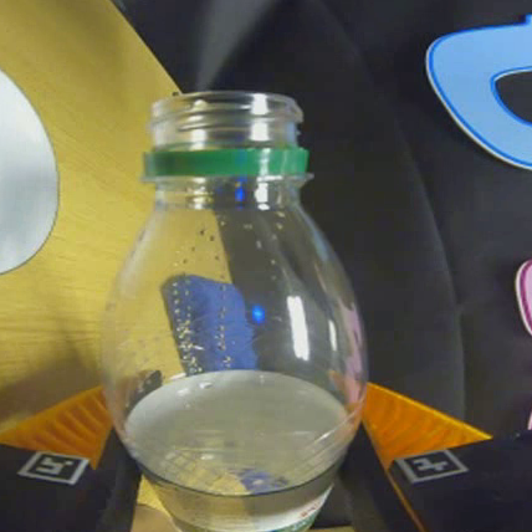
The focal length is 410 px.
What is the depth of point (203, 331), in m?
0.084
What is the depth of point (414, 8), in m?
0.477
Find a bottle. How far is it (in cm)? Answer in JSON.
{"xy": [231, 325], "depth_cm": 8.3}
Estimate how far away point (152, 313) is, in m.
0.087
